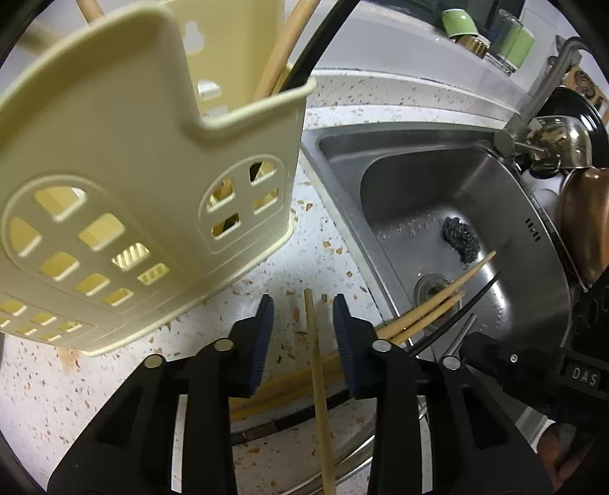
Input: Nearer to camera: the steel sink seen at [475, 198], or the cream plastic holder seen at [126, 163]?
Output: The cream plastic holder.
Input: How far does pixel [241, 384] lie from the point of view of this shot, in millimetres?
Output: 64 millimetres.
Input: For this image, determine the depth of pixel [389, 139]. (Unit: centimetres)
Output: 23.3 centimetres.
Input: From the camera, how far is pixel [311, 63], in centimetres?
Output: 6.5 centimetres.
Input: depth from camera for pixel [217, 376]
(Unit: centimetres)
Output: 6.2 centimetres.
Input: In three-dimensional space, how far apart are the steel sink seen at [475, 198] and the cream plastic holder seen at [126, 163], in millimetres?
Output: 518 millimetres.
